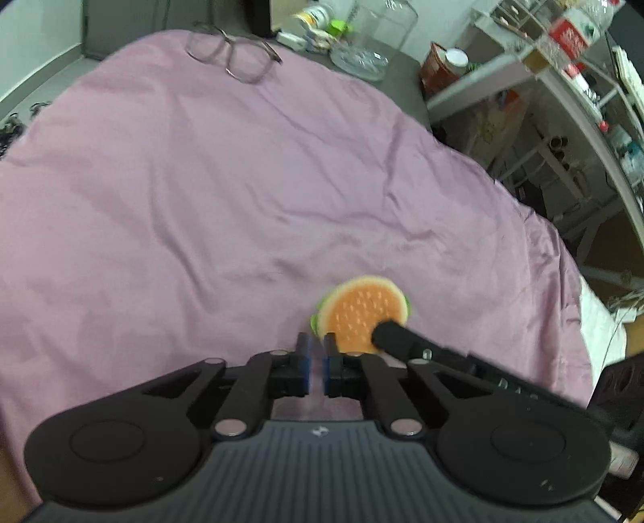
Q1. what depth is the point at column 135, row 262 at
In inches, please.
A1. 7.2

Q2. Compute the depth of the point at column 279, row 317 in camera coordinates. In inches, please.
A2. 8.2

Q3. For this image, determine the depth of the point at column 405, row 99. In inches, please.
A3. 20.2

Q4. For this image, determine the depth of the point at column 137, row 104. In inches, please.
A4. 8.8

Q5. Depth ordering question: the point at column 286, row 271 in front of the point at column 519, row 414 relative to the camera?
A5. no

